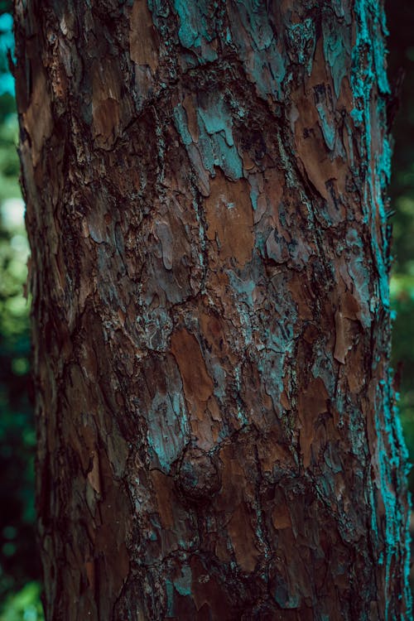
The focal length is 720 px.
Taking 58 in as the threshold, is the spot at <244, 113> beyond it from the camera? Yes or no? no
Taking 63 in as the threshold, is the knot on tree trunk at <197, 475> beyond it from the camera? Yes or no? no
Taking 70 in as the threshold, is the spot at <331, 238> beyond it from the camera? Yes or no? no
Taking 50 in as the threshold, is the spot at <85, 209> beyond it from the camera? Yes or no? no
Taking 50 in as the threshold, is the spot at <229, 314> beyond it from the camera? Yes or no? no
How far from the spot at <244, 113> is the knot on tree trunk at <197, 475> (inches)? 13.2 in
